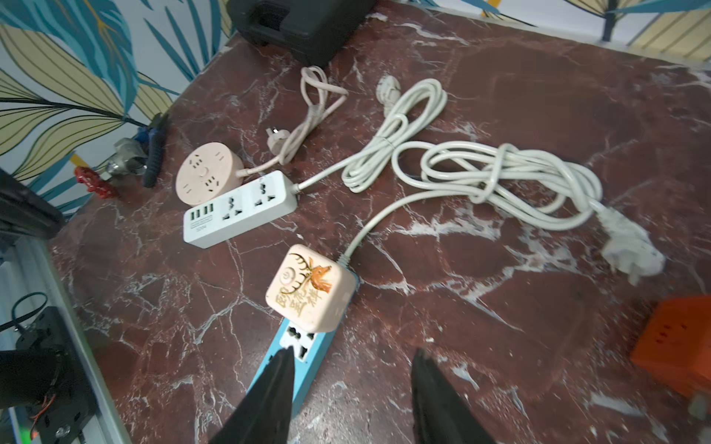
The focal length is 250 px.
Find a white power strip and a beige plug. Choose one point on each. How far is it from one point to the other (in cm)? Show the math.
White power strip: pixel (263, 201), depth ≈ 33.0 cm
Beige plug: pixel (312, 287), depth ≈ 21.1 cm
Gap across the image ≈ 11.2 cm
Depth gap = 33.0 - 21.1 = 11.9 cm
Distance = sqrt(gap across the image^2 + depth gap^2) = sqrt(11.2^2 + 11.9^2) = 16.3 cm
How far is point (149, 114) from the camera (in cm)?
55.2
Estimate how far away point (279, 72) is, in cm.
45.5
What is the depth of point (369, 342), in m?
0.27
